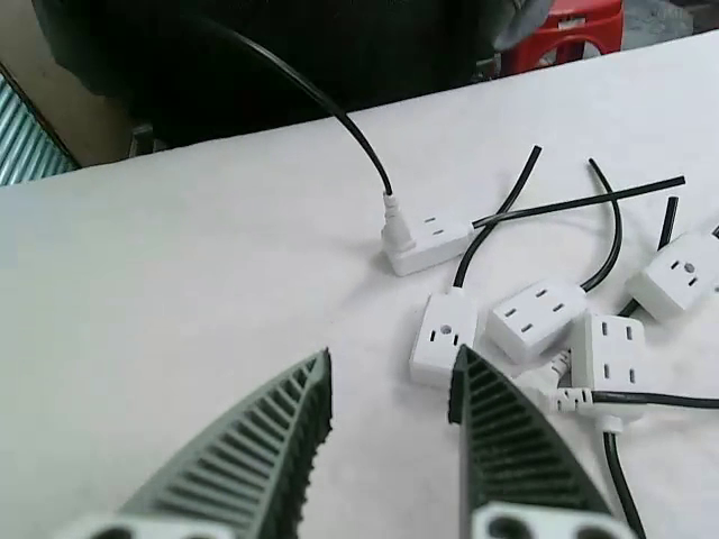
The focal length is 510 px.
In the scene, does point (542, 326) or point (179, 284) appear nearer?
point (542, 326)

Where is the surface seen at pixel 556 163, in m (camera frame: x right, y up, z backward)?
(0.124, 0.059, -0.304)

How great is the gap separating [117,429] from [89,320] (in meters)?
0.066

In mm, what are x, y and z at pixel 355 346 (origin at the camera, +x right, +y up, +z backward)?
(4, -41, -254)

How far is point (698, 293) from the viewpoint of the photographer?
0.246 meters

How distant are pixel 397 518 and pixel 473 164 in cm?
20.0

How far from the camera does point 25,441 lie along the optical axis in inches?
9.75

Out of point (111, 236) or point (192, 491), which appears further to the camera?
point (111, 236)

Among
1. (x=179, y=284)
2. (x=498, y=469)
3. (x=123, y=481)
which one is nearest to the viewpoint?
(x=498, y=469)

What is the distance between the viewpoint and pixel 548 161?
0.305m

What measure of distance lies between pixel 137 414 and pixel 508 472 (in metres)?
0.212

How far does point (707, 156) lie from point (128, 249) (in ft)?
1.119

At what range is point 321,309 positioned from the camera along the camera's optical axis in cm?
26.7

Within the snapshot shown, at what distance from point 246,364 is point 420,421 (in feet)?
0.293

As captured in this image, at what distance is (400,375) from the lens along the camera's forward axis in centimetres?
24.4

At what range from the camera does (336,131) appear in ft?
1.117

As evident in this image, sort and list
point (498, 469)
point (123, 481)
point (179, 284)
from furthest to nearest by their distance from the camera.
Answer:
point (179, 284) → point (123, 481) → point (498, 469)

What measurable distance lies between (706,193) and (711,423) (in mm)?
131

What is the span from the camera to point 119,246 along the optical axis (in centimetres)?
30.5

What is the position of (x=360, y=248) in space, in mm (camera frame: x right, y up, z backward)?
(7, 8, -286)

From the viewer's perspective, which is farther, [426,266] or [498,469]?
[426,266]

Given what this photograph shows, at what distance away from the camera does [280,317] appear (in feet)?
0.878

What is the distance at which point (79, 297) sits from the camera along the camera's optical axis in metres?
0.288
